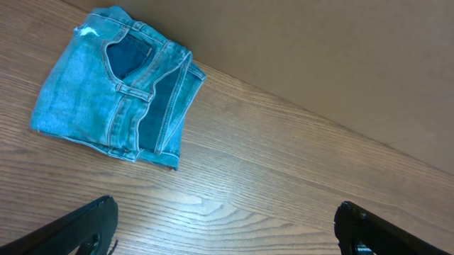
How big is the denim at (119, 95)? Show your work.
Real size: about 20.0 cm
Edge pixels: (100, 152), (144, 24)
Apparent size = sqrt((144 - 100)^2 + (152 - 24)^2) = 135 px
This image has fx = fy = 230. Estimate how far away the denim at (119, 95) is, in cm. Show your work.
Depth = focal length * real size / apparent size = 230 * 20.0 / 135 = 34.1 cm
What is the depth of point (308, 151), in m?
0.51
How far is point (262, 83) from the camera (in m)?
0.47
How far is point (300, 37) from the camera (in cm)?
33.5
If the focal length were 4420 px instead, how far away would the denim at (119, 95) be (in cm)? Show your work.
Depth = focal length * real size / apparent size = 4420 * 20.0 / 135 = 654.8 cm
